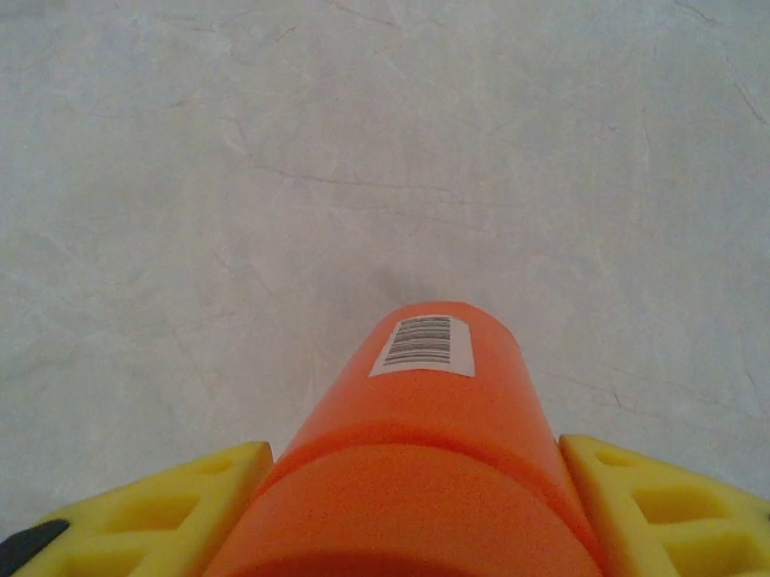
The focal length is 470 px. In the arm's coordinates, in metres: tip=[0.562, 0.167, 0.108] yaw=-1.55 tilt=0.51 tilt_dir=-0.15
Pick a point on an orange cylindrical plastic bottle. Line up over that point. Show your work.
Orange cylindrical plastic bottle: at (424, 469)
Where the gripper would land: (387, 468)
Gap right in the image ≈ 0.001 m
Gap up in the image ≈ 0.012 m
Image right, in the arm's axes = (cos(yaw), sin(yaw)) = (cos(-1.55), sin(-1.55)) = (0.021, -1.000)
Image up, in the arm's axes = (-sin(yaw), cos(yaw)) = (1.000, 0.021)
Move = gap right * image right + gap up * image up = 0.001 * (0.021, -1.000) + 0.012 * (1.000, 0.021) = (0.012, -0.001) m
New position = tip + move = (0.562, 0.167) + (0.012, -0.001) = (0.574, 0.166) m
Distance to move = sqrt(0.012^2 + (-0.001)^2) = 0.012 m
Lined up already (within 0.02 m)? 0.012 < 0.02, so yes
